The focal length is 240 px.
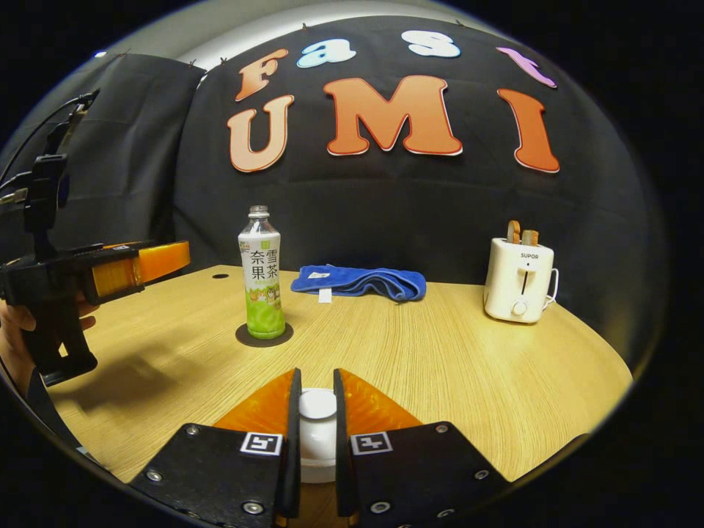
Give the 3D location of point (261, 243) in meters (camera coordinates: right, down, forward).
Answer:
(-0.117, -0.031, 0.289)

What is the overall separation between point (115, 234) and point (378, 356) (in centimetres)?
102.2

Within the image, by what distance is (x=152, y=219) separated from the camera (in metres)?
0.753

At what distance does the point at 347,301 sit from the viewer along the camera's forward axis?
1.755ft

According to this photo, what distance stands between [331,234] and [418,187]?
294mm

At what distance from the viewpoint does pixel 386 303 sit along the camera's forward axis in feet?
1.693

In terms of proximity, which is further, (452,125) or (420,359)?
(452,125)

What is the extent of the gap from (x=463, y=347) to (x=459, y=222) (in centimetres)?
38.6

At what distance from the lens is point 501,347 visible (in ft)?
0.972

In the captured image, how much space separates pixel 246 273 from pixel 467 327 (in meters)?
0.389

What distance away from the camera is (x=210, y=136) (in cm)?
76.6

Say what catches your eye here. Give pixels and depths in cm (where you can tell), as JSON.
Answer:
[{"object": "folded blue cloth", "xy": [360, 282], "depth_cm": 56.1}, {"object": "pale wood-grain bench", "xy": [444, 367], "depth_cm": 26.8}, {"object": "clear plastic water bottle", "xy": [262, 276]}, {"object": "cream plastic toaster", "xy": [519, 280]}]

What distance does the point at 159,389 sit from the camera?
172 mm

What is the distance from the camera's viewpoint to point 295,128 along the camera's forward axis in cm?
63.9

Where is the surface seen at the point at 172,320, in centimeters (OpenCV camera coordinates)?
(-36.2, 13.2, 36.6)

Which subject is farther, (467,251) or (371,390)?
(467,251)

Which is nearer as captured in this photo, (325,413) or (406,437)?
(406,437)

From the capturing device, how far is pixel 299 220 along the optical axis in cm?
70.9
